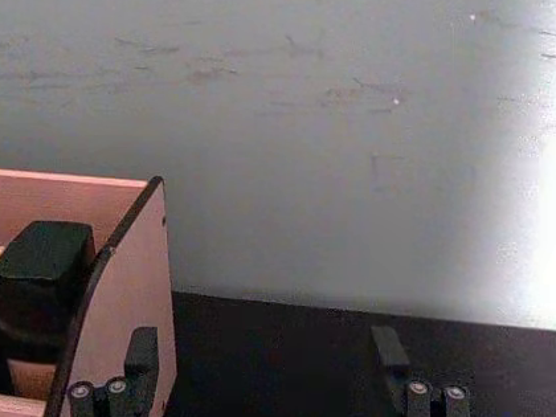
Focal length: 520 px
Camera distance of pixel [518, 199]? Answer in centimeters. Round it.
Estimated at 35 cm.
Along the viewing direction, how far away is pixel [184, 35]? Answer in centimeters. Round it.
The camera is 32 cm from pixel [184, 35].
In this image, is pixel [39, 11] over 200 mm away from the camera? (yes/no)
Yes.
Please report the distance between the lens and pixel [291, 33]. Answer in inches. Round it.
12 in or so.
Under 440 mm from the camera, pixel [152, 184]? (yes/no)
Yes.
